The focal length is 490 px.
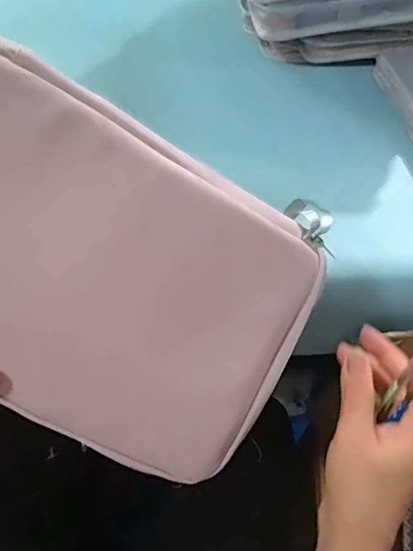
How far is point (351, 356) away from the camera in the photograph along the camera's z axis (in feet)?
1.157

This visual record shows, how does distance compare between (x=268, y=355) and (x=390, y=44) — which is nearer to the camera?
(x=268, y=355)

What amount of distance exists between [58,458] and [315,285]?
366 mm

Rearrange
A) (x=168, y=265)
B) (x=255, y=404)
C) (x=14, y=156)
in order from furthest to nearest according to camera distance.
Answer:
(x=255, y=404) → (x=168, y=265) → (x=14, y=156)

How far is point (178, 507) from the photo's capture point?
49.8 cm

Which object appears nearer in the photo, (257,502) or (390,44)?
(257,502)

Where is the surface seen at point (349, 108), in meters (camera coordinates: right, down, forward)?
(0.182, -0.213, 0.604)

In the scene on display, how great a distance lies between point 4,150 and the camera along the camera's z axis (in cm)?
28.3

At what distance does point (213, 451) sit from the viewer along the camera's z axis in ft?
1.213

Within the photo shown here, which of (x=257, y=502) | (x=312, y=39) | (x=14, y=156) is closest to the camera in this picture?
(x=14, y=156)

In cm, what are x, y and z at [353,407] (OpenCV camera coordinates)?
(10.1, 8.9, 33.7)

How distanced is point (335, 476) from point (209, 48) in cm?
50.9

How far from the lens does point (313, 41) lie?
578mm

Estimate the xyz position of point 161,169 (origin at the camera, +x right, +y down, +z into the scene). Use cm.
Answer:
(-2.8, -6.7, 30.8)

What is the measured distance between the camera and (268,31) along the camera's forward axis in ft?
1.835

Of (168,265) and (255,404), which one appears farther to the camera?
(255,404)

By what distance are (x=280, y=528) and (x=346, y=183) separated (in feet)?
1.291

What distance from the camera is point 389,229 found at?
18.50 inches

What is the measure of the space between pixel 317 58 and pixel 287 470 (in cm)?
48.2

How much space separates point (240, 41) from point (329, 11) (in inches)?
4.57

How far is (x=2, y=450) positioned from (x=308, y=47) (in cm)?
58.8

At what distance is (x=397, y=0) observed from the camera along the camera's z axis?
537mm

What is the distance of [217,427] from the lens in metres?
0.364
